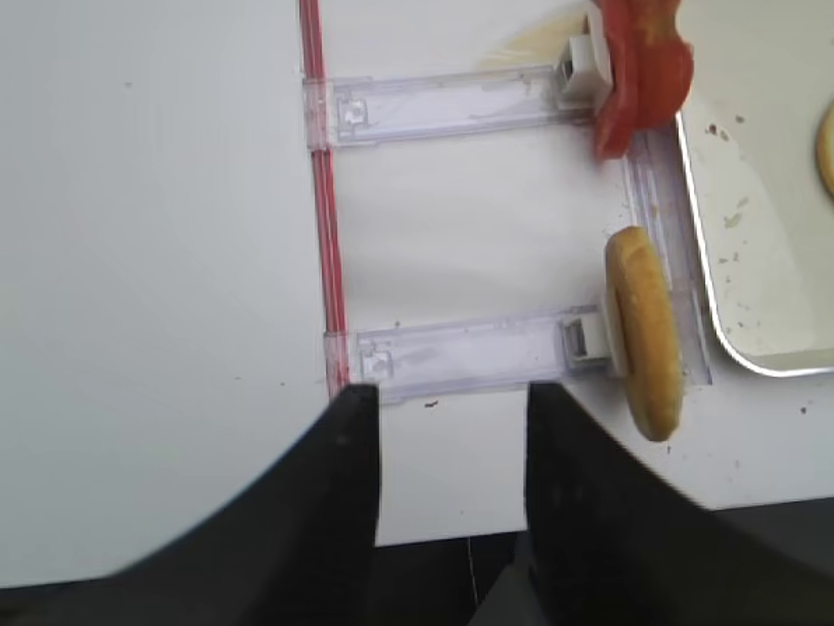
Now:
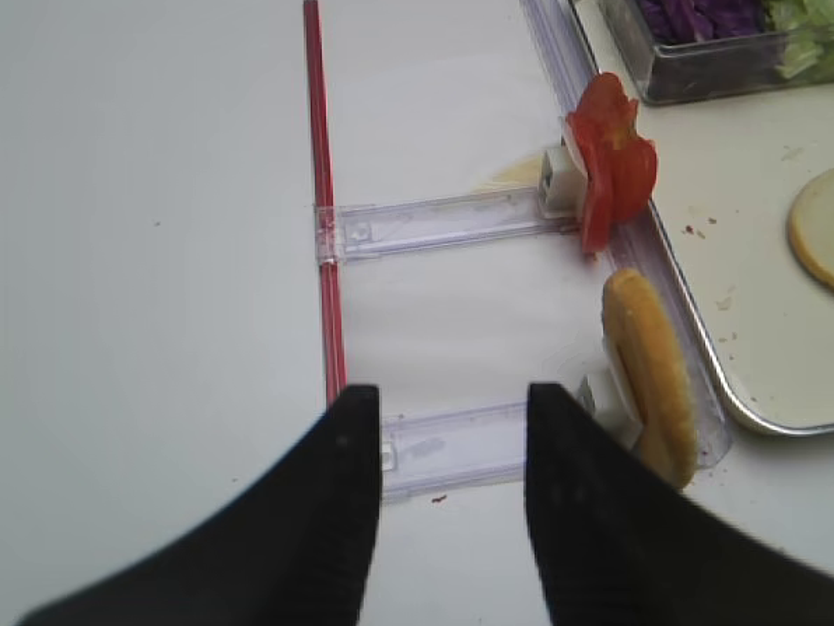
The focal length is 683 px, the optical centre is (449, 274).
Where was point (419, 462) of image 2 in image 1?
[413, 369]
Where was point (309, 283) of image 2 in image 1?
[300, 172]
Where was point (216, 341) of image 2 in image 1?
[209, 233]
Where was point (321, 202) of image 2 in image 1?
[310, 70]
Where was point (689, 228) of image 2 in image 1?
[712, 128]
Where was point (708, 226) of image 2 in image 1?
[734, 125]
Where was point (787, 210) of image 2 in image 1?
[821, 113]
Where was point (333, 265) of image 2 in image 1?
[326, 152]
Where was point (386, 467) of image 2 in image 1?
[383, 374]
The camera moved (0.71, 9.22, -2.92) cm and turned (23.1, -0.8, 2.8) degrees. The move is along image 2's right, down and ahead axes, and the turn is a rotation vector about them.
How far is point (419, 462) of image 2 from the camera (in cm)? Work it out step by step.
In image 1: (413, 369)
Lens distortion: small
Without the rotation = (413, 369) rotated by (-23.1, 0.8, -2.8) degrees = (431, 686)
Parallax in y = 686 − 462 = 224 px
Pixels from centre = 686 − 274 = 412 px
Depth = (focal length × move down − pixels from centre × move ahead) ÷ parallax = (683 × 9.22 − 412 × (-2.92)) ÷ 224 = (6297.26 − (-1203.04)) ÷ 224 = 7500.3 ÷ 224 = 33.5 cm
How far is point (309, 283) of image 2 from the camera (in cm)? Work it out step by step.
In image 1: (300, 172)
Lens distortion: small
Without the rotation = (300, 172) rotated by (-23.1, 0.8, -2.8) degrees = (309, 459)
Parallax in y = 459 − 283 = 176 px
Pixels from centre = 459 − 274 = 185 px
Depth = (focal length × move down − pixels from centre × move ahead) ÷ parallax = (683 × 9.22 − 185 × (-2.92)) ÷ 176 = (6297.26 − (-540.2)) ÷ 176 = 6837.46 ÷ 176 = 38.8 cm
